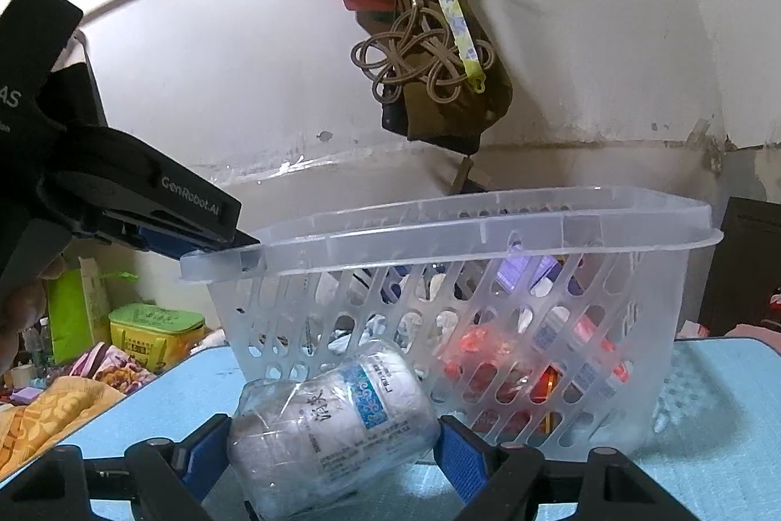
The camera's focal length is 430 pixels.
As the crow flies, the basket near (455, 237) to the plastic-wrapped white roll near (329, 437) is 8.7 cm.
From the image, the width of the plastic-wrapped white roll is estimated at 3.8 cm.
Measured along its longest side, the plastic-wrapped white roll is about 6.2 cm.
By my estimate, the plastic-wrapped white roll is 12.1 cm from the camera.
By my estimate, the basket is 15.4 cm from the camera.
